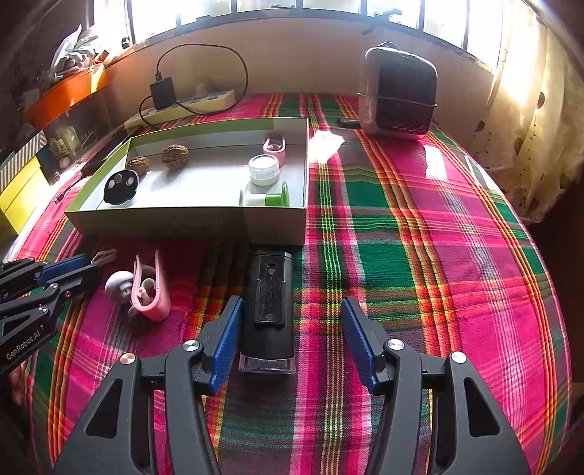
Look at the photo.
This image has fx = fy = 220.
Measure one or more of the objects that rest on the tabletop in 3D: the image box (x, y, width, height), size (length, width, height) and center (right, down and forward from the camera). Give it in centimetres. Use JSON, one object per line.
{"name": "black rectangular device", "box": [239, 251, 56, 123], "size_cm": [6.3, 2.6, 2.0], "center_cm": [-1.2, 3.9, 11.3]}

